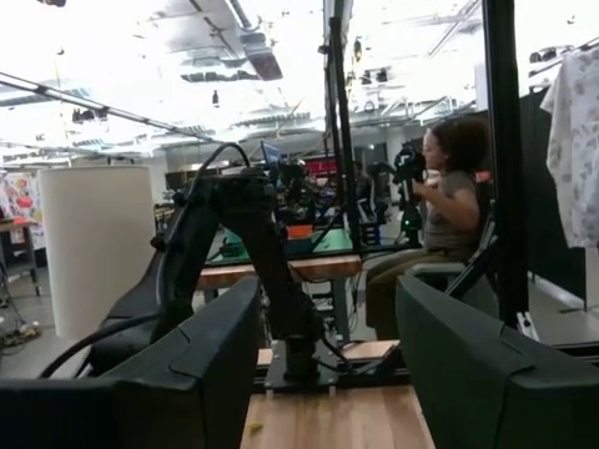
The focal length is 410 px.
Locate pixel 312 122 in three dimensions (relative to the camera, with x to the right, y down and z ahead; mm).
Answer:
(165, -1291, 5157)

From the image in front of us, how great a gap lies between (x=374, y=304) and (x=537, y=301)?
206.9 cm

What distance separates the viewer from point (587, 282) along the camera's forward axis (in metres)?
2.946

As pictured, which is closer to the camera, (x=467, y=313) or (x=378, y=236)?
(x=467, y=313)

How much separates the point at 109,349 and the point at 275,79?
504.1cm

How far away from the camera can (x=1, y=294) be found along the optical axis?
390.9 centimetres

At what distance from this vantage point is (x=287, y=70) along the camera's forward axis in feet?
16.489

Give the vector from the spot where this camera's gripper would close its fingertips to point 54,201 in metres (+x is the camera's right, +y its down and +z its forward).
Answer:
(-0.345, -0.052, 0.437)

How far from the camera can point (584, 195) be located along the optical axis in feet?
7.958

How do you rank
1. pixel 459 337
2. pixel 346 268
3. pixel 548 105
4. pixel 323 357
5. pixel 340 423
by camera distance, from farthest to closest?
pixel 548 105, pixel 346 268, pixel 323 357, pixel 340 423, pixel 459 337

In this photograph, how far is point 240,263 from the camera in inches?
74.30

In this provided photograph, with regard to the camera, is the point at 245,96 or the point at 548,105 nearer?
the point at 548,105

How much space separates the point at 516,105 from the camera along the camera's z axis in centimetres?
60.9

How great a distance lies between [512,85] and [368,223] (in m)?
1.786

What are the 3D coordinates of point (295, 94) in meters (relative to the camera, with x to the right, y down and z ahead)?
(-0.056, -1.640, 5.101)

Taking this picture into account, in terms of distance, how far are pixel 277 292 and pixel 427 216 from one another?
148.6cm

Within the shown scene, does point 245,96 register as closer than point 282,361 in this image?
No

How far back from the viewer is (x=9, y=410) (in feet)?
0.111

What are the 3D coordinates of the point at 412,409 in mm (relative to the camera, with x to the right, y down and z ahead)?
(173, 284, 616)

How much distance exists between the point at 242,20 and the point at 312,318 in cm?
446.5

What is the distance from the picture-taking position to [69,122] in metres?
4.748

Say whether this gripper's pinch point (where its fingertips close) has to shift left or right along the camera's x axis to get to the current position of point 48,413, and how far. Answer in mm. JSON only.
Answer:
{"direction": "left", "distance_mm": 30}

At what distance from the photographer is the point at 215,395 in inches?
2.53

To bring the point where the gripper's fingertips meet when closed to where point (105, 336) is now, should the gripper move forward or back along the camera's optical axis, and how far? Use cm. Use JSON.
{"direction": "forward", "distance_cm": 21.8}

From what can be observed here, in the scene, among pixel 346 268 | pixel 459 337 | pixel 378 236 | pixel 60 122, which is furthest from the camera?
pixel 60 122

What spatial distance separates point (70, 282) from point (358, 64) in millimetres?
4751

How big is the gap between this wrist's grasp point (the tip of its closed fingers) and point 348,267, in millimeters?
1645
